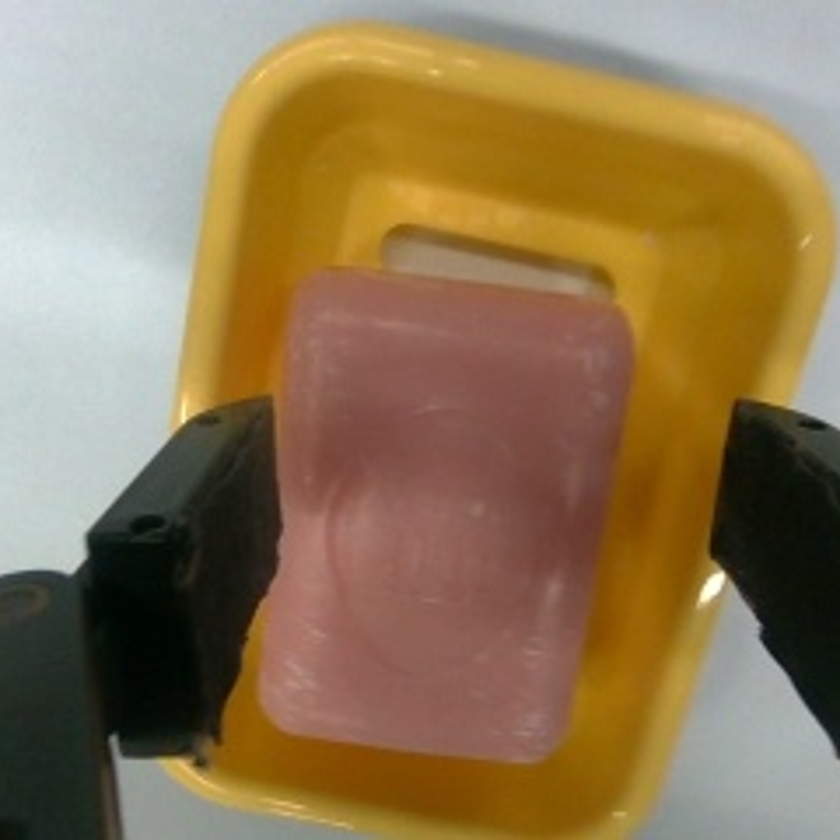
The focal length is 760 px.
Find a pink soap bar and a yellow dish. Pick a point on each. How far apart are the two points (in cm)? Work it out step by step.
Pink soap bar: pixel (456, 379), depth ≈ 11.0 cm
Yellow dish: pixel (400, 131), depth ≈ 12.1 cm
Difference across the image ≈ 4.1 cm
Depth difference = 12.1 - 11.0 = 1.1 cm
Straight-line distance = √(difference across the image² + depth difference²) = √(4.1² + 1.1²) = 4.2 cm
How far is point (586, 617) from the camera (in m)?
0.119
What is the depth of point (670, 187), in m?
0.120
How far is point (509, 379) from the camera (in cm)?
11.0
